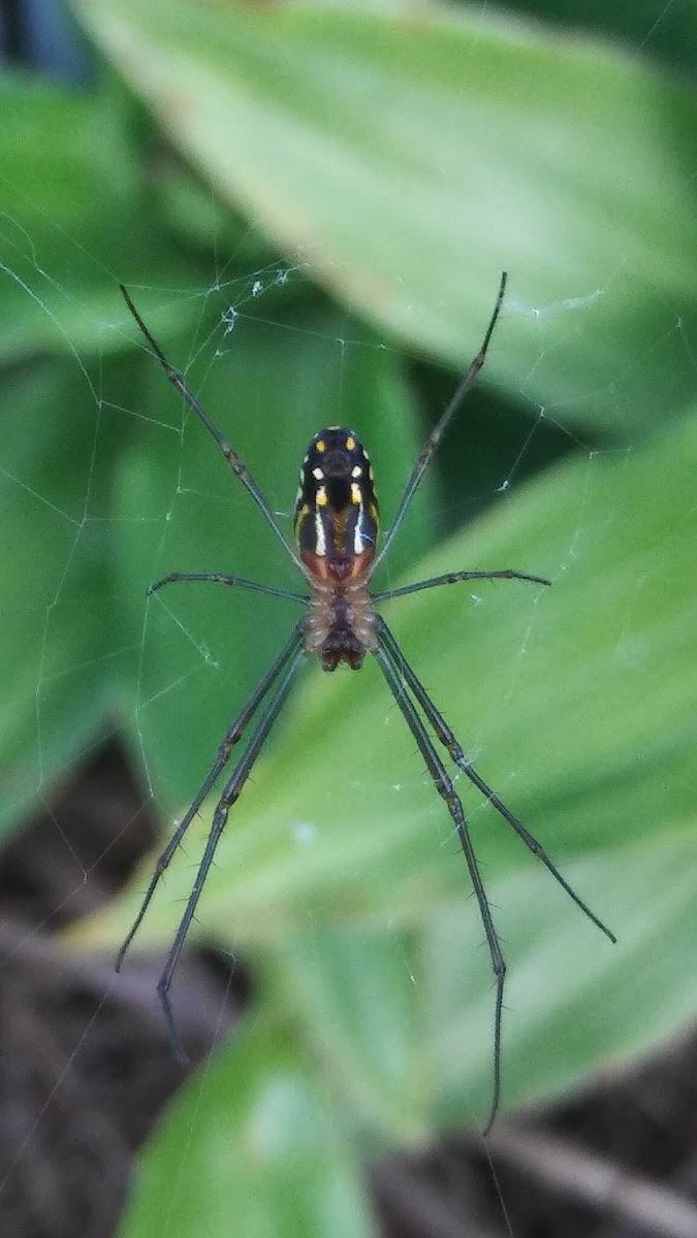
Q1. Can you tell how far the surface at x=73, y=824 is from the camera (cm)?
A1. The depth is 13.3 cm.

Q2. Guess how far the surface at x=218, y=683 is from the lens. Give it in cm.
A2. Estimated at 10.4 cm.

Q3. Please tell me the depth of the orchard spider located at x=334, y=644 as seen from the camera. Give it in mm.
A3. Approximately 108 mm.

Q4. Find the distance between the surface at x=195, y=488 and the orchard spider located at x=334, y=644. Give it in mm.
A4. Close to 15 mm.

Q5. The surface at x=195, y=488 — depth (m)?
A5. 0.102 m, roughly.

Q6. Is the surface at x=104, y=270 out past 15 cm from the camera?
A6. no

